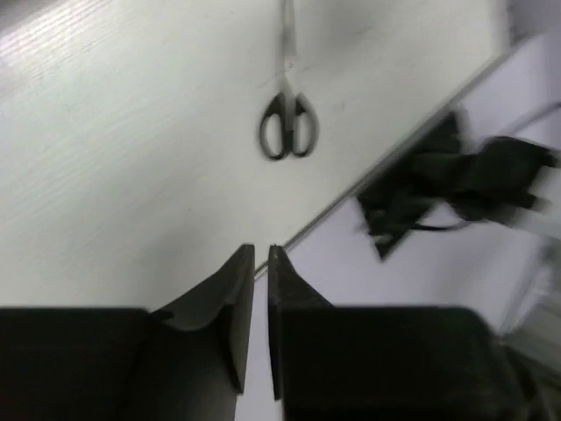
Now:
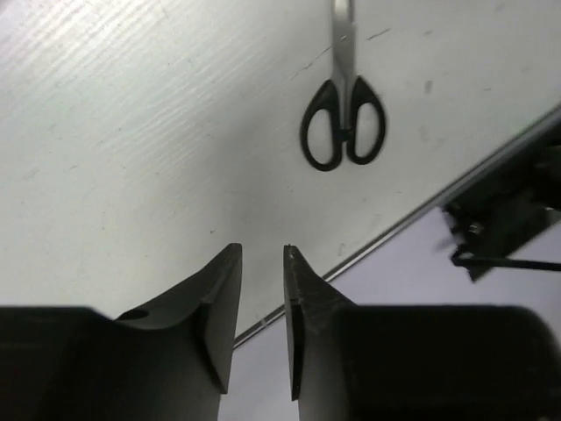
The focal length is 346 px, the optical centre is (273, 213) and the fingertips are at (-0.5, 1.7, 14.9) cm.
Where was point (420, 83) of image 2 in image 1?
[337, 103]
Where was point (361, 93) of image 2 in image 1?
[301, 105]
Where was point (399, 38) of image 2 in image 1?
[323, 70]
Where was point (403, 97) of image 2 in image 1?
[327, 112]
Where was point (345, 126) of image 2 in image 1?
[289, 129]
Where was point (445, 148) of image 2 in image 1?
[355, 151]
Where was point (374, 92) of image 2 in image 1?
[309, 105]
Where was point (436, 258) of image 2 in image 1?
[354, 240]
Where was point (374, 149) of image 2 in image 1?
[309, 147]
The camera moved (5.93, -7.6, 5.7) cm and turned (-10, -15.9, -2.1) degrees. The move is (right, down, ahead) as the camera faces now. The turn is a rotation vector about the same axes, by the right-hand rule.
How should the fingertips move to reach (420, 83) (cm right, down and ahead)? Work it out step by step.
Match in image 1: (337, 103)
Lens distortion: small
Without the rotation = (337, 103) rotated by (10, 15.9, 2.1) degrees = (461, 20)
Shift in y = 20 - 83 = -63 px
Pixels from centre = 20 - 213 = -193 px
Depth = (focal length × move down - pixels from centre × move ahead) / shift = (346 × (-7.6) - (-193) × 5.7) / (-63) = (-2629.6 - (-1100.1)) / (-63) = -1529.5 / (-63) = 24.3 cm
Right of the camera = (x - centre x) × depth / focal length = (420 - 273) × 24.3 / 346 = 10.3 cm
Down from the camera = (y - centre y) × depth / focal length = (83 - 213) × 24.3 / 346 = -9.1 cm
From the fingertips = (right, down, depth) - fingertips = (10.3, -9.1, 24.3) - (-0.5, 1.7, 14.9) = (10.8, -10.8, 9.4) cm
Would closing now pinch that exact spot? no
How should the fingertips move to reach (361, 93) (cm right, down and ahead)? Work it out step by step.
Match in image 1: (301, 105)
Lens distortion: small
Without the rotation = (301, 105) rotated by (10, 15.9, 2.1) degrees = (415, 27)
Shift in y = 27 - 93 = -66 px
Pixels from centre = 27 - 213 = -186 px
Depth = (focal length × move down - pixels from centre × move ahead) / shift = (346 × (-7.6) - (-186) × 5.7) / (-66) = (-2629.6 - (-1060.2)) / (-66) = -1569.4 / (-66) = 23.8 cm
Right of the camera ≈ 6.1 cm
Down from the camera ≈ -8.4 cm
From the fingertips = (right, down, depth) - fingertips = (6.1, -8.4, 23.8) - (-0.5, 1.7, 14.9) = (6.6, -10.1, 8.9) cm
Would closing now pinch that exact spot? no
